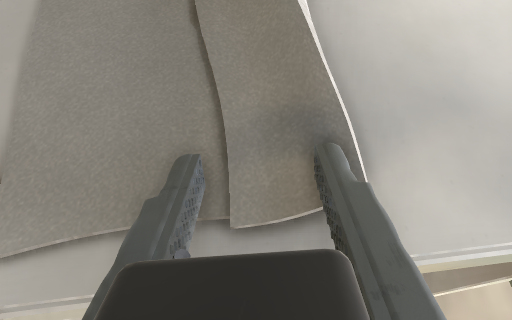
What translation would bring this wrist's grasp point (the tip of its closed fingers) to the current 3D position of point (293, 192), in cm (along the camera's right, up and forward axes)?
(1.6, -1.3, 0.8)

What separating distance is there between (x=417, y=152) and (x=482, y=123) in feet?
0.147

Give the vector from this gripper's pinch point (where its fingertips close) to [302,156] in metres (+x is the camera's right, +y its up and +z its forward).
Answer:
(0.021, 0.004, 0.011)

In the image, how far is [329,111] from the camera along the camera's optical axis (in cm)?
17.7

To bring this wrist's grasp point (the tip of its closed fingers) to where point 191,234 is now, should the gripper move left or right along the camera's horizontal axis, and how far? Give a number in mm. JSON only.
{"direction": "left", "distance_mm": 24}

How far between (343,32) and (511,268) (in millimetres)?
278

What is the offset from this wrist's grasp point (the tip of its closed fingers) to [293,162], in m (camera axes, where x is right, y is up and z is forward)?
(0.017, 0.001, 0.013)

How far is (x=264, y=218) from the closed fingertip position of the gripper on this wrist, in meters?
0.025

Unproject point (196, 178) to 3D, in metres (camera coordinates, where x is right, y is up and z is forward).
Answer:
(-0.024, -0.007, 0.152)

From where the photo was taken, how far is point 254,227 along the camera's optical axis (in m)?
0.184

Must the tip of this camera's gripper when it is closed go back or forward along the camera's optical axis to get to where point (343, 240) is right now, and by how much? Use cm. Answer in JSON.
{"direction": "back", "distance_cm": 6.1}

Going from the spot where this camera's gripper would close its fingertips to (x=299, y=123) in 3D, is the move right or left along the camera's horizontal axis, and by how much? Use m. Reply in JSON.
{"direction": "right", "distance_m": 0.020}

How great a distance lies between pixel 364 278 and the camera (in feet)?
0.290

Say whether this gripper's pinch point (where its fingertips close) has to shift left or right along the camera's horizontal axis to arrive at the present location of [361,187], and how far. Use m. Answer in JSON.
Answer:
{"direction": "right", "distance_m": 0.034}

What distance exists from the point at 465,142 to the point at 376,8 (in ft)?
0.346

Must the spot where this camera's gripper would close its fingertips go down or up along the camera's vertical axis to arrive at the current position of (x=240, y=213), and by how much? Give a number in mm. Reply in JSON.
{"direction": "down", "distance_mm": 22}

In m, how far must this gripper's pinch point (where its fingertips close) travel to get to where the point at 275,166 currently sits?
0.018

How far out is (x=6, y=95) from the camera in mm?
212

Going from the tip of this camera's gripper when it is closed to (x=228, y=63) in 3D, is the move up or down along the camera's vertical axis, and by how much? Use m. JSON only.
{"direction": "up", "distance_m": 0.057}

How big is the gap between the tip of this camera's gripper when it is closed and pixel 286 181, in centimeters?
1.9
